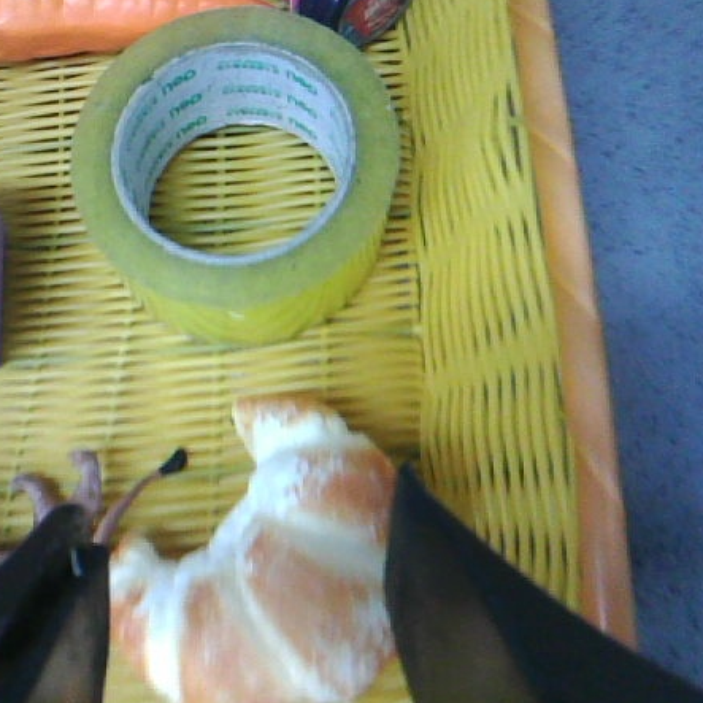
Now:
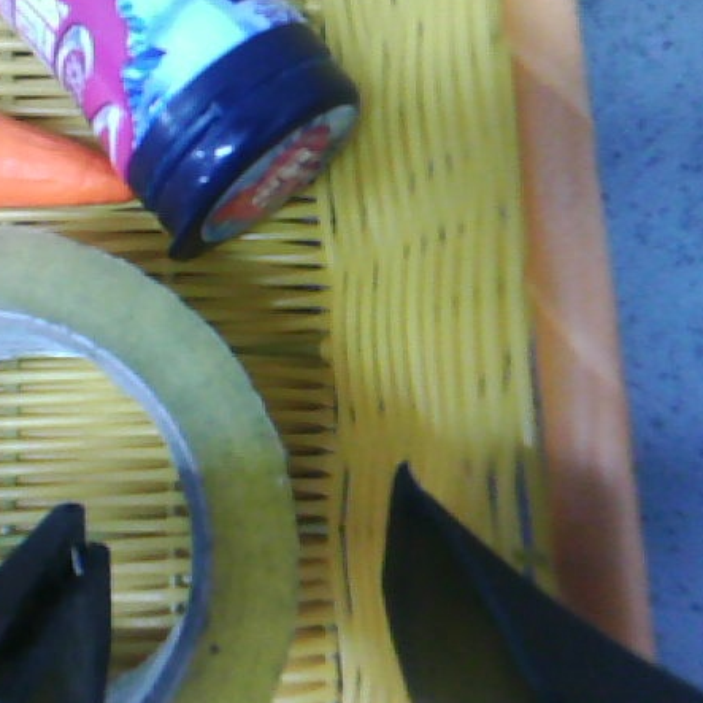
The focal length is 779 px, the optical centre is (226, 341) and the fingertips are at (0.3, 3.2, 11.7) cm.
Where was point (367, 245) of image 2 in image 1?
[429, 44]
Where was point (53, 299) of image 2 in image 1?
[272, 34]
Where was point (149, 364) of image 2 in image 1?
[321, 60]
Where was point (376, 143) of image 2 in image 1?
out of view
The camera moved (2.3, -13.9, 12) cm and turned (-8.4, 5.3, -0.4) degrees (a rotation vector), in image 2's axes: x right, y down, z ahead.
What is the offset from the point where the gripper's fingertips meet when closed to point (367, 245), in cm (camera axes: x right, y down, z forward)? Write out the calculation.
In image 1: (429, 44)
Lens distortion: small
Without the rotation = (429, 44) rotated by (8.4, -5.3, 0.4) degrees = (367, -86)
Parallax in y = -86 - 245 = -331 px
Pixels from centre = -86 - 341 = -427 px
Depth = (focal length · move down - pixels from centre · move ahead) / parallax = (779 · (-13.9) - (-427) · 12) / (-331) = (-10828.1 - (-5124)) / (-331) = -5704.1 / (-331) = 17.2 cm
Right of the camera = (x - centre x) · depth / focal length = (367 - 226) · 17.2 / 779 = 3.1 cm
Down from the camera = (y - centre y) · depth / focal length = (245 - 341) · 17.2 / 779 = -2.1 cm
From the fingertips = (right, down, depth) - fingertips = (3.1, -2.1, 17.2) - (0.3, 3.2, 11.7) = (2.8, -5.3, 5.5) cm
Would the fingertips close on that exact spot? no
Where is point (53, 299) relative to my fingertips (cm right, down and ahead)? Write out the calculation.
In image 1: (272, 34)
Lens distortion: small
Without the rotation = (272, 34) rotated by (8.4, -5.3, 0.4) degrees = (203, -107)
Parallax in y = -107 - 299 = -406 px
Pixels from centre = -107 - 341 = -448 px
Depth = (focal length · move down - pixels from centre · move ahead) / parallax = (779 · (-13.9) - (-448) · 12) / (-406) = (-10828.1 - (-5376)) / (-406) = -5452.1 / (-406) = 13.4 cm
Right of the camera = (x - centre x) · depth / focal length = (53 - 226) · 13.4 / 779 = -3.0 cm
Down from the camera = (y - centre y) · depth / focal length = (299 - 341) · 13.4 / 779 = -0.7 cm
From the fingertips = (right, down, depth) - fingertips = (-3.0, -0.7, 13.4) - (0.3, 3.2, 11.7) = (-3.3, -3.9, 1.7) cm
Would the fingertips close on that exact spot? no
